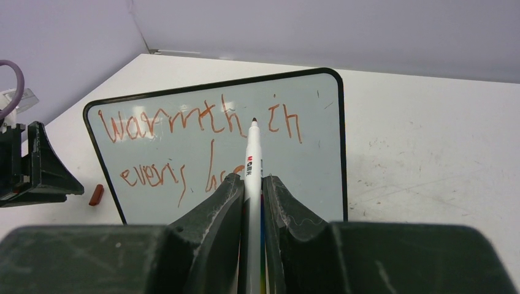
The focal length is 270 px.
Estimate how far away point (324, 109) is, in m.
0.288
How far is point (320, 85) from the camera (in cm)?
28.1
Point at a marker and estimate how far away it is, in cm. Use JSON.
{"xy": [251, 263], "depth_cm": 9.8}
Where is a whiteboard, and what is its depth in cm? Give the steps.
Pixel: (168, 134)
Edges: (96, 153), (345, 143)
Apparent size = √((345 - 96)² + (153 - 143)²) = 249 px
Physical size ≈ 29.7 cm
Distance = focal length · physical size / apparent size = 270 · 29.7 / 249 = 32.2 cm
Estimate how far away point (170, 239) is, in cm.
3.4
